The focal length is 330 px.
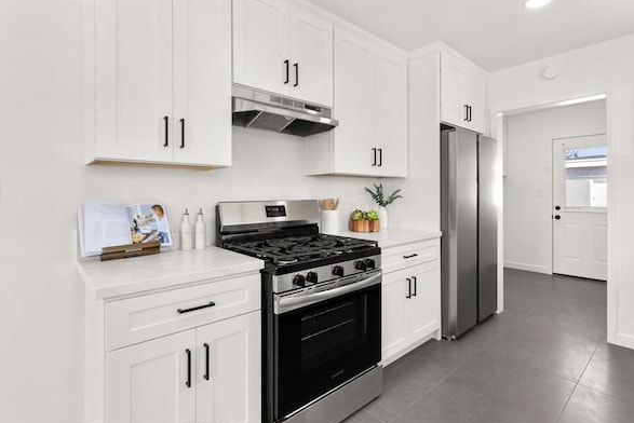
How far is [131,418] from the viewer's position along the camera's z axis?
4.30ft

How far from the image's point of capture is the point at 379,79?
278cm

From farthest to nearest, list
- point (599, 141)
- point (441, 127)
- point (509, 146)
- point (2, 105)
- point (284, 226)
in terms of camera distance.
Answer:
point (509, 146), point (599, 141), point (441, 127), point (284, 226), point (2, 105)

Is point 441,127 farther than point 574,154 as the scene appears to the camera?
No

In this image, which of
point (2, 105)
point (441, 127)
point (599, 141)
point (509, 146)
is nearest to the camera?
point (2, 105)

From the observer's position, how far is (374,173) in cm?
277

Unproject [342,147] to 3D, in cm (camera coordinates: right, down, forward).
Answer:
(20, -49, 251)

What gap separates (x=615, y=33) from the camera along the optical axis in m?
2.71

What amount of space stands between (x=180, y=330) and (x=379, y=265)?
124cm

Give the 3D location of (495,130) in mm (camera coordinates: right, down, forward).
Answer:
(1905, -871, 3481)

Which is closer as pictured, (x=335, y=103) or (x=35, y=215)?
(x=35, y=215)

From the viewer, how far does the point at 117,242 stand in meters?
1.73

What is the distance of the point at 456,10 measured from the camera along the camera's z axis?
239 cm

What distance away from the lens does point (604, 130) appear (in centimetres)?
450

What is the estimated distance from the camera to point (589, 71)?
9.57 ft

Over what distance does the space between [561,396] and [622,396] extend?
0.39 meters

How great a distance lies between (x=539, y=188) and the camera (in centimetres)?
521

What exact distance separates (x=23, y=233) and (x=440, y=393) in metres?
2.48

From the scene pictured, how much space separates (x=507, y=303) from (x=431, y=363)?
188 centimetres

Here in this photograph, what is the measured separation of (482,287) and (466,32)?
2315 millimetres

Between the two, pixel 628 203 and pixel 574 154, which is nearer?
pixel 628 203

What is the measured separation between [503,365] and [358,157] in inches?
76.2

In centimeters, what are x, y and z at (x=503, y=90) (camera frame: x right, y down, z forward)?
(197, -128, 343)
